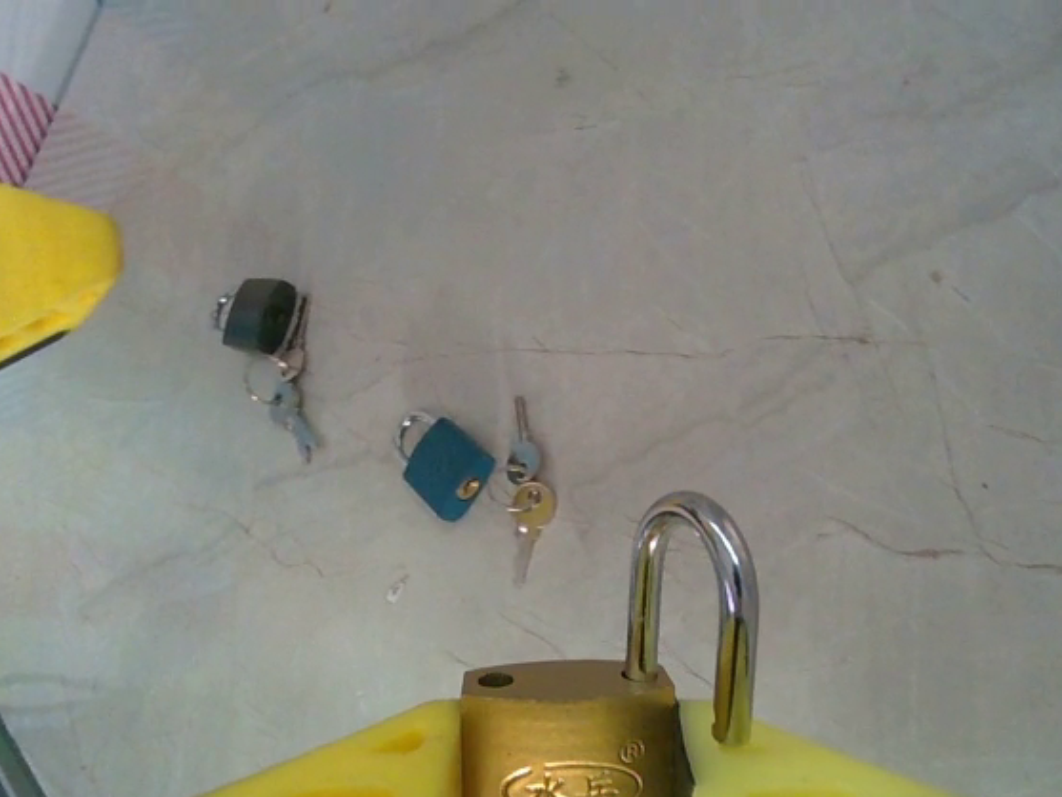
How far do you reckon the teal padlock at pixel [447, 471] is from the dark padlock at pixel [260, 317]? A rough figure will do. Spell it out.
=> Thirteen centimetres.
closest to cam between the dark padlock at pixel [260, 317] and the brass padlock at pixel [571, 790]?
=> The brass padlock.
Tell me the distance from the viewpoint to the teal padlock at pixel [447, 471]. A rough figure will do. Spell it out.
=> Twenty-three centimetres.
